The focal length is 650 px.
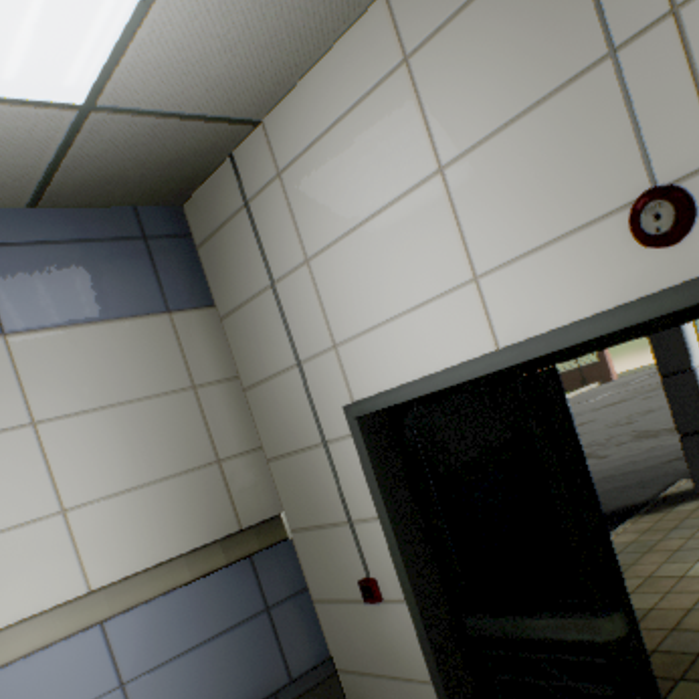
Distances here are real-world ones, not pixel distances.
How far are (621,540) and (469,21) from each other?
5943 millimetres

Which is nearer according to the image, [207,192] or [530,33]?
[530,33]

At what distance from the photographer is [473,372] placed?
2959 millimetres

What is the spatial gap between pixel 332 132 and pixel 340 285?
0.75m

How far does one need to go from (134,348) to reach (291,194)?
132 cm

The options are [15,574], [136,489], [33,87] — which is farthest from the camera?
[136,489]

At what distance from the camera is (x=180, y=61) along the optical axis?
3.01 metres

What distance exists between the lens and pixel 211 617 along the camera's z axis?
370cm

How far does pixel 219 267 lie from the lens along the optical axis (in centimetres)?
431

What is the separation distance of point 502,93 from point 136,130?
5.89 feet

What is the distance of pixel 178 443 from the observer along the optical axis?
393 centimetres

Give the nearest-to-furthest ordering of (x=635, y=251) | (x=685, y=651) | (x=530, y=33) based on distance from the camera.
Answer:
1. (x=635, y=251)
2. (x=530, y=33)
3. (x=685, y=651)

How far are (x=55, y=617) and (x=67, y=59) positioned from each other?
2.56 m

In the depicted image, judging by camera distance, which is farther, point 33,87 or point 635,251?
point 33,87

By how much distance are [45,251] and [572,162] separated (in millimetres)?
2854

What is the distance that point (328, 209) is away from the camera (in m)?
3.52

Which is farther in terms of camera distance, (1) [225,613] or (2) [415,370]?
(1) [225,613]

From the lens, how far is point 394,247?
323cm

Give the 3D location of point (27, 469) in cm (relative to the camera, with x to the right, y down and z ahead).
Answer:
(-171, 65, 333)

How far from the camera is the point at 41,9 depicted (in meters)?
2.46

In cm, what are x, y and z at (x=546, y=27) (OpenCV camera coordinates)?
(71, -114, 258)

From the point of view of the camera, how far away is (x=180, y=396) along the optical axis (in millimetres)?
4037

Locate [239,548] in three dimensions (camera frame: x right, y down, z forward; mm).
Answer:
(-695, 1262, 3903)
